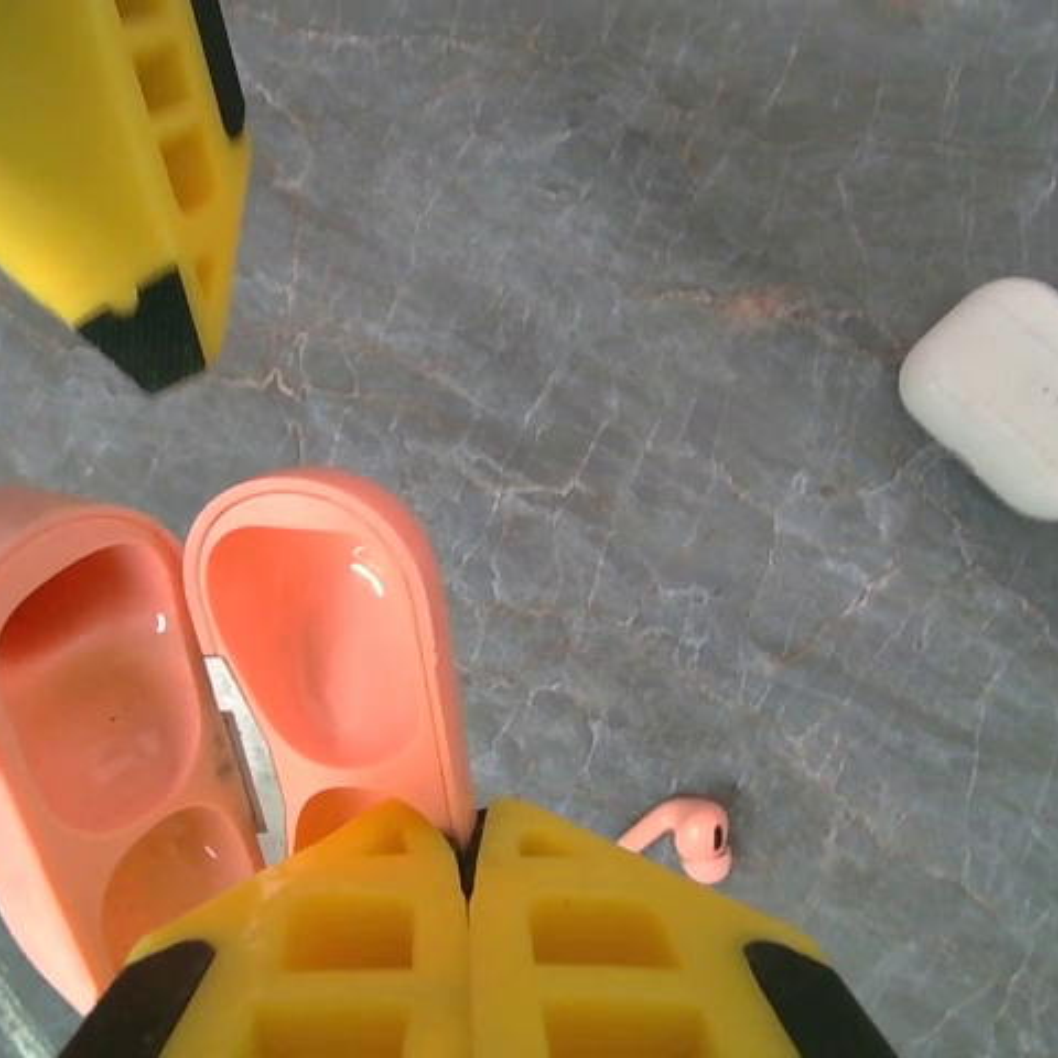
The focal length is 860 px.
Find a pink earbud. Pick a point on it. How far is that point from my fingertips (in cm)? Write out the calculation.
Where the fingertips would meet: pixel (479, 845), depth ≈ 9.3 cm
Pink earbud: pixel (695, 821), depth ≈ 22.7 cm
Forward = object depth − fingertip depth = 22.7 − 9.3 = 13.4 cm
Right of the fingertips ≈ 5.8 cm
Down from the fingertips ≈ 4.4 cm
Distance = √(forward² + right² + down²) = √(13.4² + 5.8² + 4.4²) = 15.2 cm
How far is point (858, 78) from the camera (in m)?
0.248
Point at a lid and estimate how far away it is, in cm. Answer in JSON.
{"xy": [314, 585], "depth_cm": 7.7}
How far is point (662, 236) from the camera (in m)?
0.258
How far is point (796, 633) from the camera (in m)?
0.238
